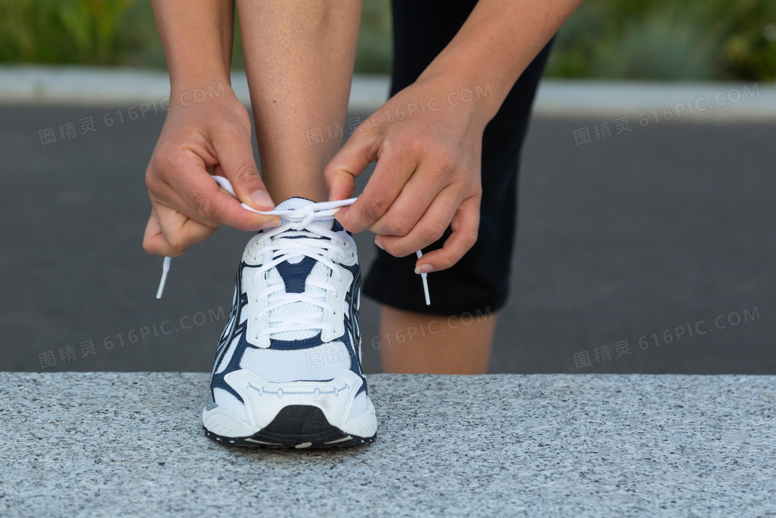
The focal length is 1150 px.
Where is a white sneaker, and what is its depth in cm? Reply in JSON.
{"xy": [293, 340], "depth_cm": 68.9}
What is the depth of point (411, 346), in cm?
93.0
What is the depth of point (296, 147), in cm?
72.6
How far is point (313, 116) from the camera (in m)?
0.732
